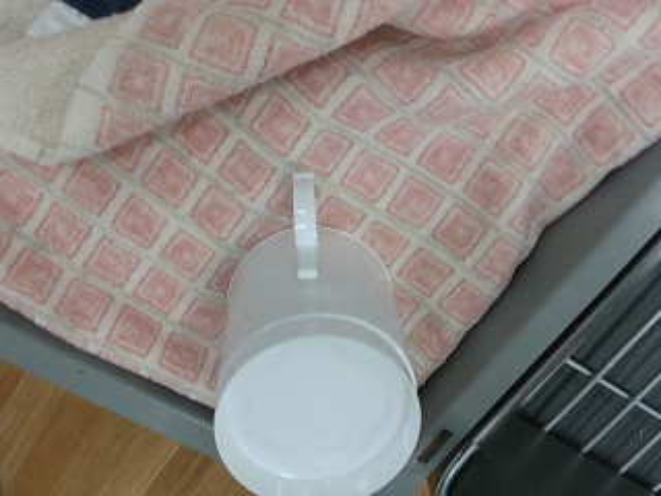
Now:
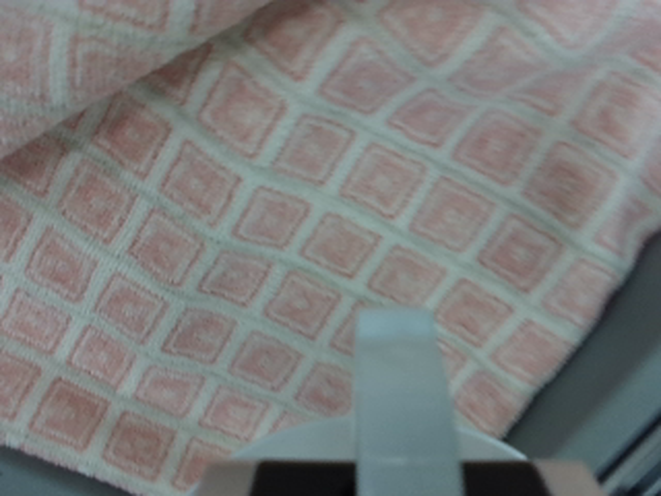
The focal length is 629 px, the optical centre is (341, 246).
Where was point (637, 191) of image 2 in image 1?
[537, 193]
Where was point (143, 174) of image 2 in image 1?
[206, 161]
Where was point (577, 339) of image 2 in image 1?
[495, 294]
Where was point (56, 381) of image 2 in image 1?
[125, 306]
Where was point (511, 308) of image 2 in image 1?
[452, 270]
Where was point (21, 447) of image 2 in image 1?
[99, 353]
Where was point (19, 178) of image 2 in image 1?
[114, 158]
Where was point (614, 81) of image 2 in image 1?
[525, 119]
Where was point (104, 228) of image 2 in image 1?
[174, 197]
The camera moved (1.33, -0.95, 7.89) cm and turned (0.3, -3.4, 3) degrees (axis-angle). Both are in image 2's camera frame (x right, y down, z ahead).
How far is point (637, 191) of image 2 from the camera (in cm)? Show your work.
Match in image 1: (537, 193)
Lens distortion: small
Without the rotation = (537, 193) rotated by (-0.3, 3.4, -3) degrees = (576, 184)
Disparity in x = 576 − 637 = -61 px
Pixels from centre = 576 − 341 = 235 px
Depth = (focal length × move right − pixels from centre × move ahead) ÷ disparity = (629 × 1.33 − 235 × 7.89) ÷ (-61) = (836.57 − 1854.15) ÷ (-61) = -1017.58 ÷ (-61) = 16.7 cm
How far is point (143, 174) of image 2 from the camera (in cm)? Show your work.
Match in image 1: (206, 161)
Lens distortion: small
Without the rotation = (206, 161) rotated by (-0.3, 3.4, -3) degrees = (241, 171)
Disparity in x = 241 − 143 = 98 px
Pixels from centre = 241 − 341 = -100 px
Depth = (focal length × move right − pixels from centre × move ahead) ÷ disparity = (629 × 1.33 − (-100) × 7.89) ÷ 98 = (836.57 − (-789)) ÷ 98 = 1625.57 ÷ 98 = 16.6 cm
